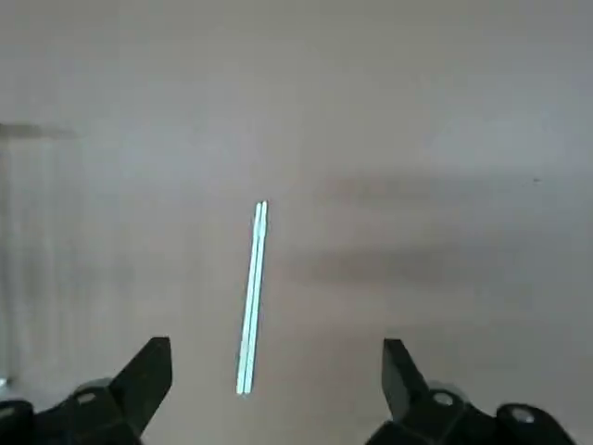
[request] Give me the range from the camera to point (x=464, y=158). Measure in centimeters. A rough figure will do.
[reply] 38 centimeters
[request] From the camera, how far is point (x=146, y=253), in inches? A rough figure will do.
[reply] 16 inches
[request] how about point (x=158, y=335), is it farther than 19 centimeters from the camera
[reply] Yes
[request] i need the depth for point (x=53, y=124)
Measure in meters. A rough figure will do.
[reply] 0.38 meters
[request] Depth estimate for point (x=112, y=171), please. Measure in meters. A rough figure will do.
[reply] 0.39 meters
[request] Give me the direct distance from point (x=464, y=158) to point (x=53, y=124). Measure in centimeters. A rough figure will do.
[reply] 44 centimeters
